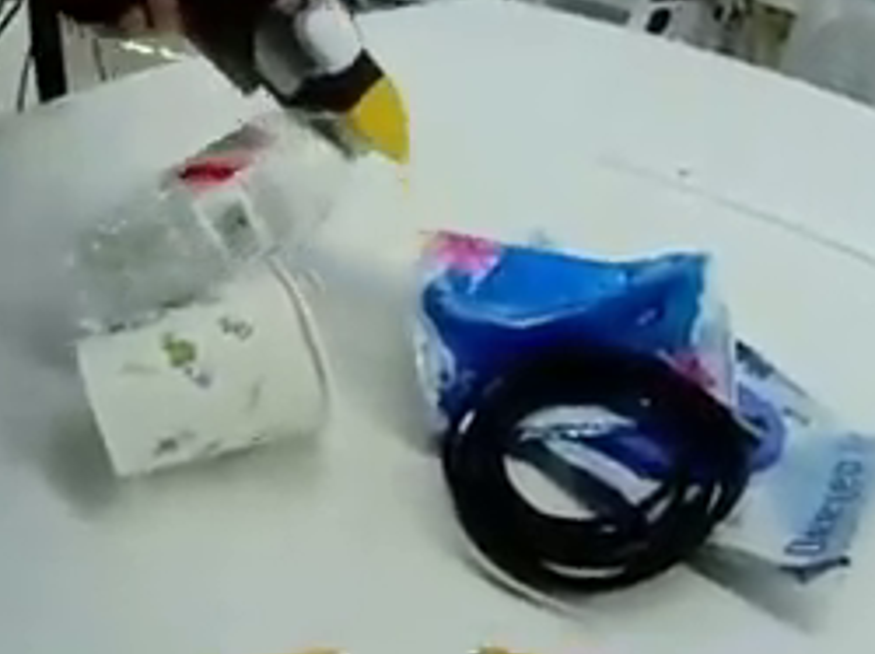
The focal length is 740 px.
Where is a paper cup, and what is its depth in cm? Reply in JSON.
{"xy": [208, 379], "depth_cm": 24.7}
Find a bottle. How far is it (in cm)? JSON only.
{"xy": [250, 197], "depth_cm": 31.1}
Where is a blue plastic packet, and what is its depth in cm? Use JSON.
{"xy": [498, 302], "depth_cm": 31.4}
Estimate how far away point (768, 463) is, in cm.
27.5
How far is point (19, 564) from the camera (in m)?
0.23
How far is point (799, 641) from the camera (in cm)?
21.6
